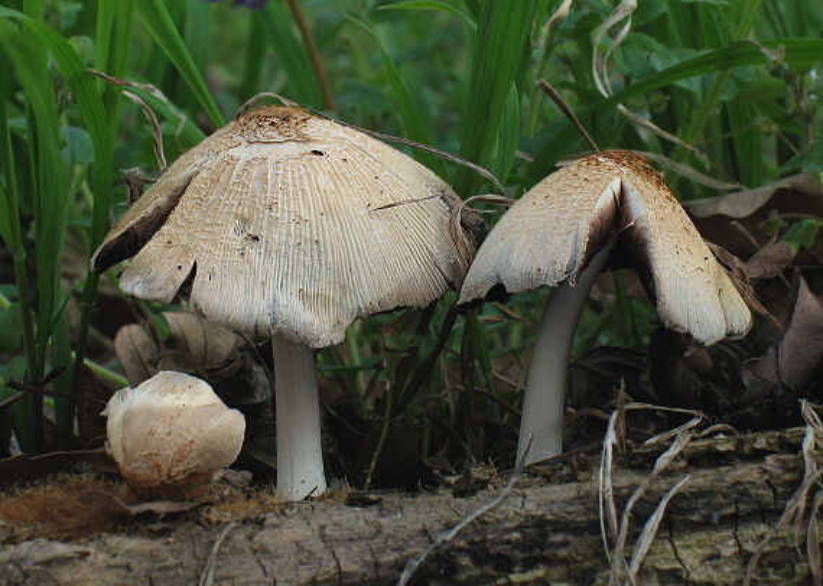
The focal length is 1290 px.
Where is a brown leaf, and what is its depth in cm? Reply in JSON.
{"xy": [770, 260], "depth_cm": 24.4}
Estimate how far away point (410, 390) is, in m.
0.242
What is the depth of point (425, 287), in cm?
21.8
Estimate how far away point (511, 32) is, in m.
0.235
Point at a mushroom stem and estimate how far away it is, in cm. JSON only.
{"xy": [555, 365], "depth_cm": 23.0}
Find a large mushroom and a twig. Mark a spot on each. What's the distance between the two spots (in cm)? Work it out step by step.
Large mushroom: pixel (290, 248), depth: about 21.2 cm
Twig: pixel (566, 111), depth: about 24.7 cm
Gap across the image: about 5.7 cm
Depth gap = 24.7 - 21.2 = 3.5 cm
Total distance = sqrt(gap across the image^2 + depth gap^2) = sqrt(5.7^2 + 3.5^2) = 6.7 cm
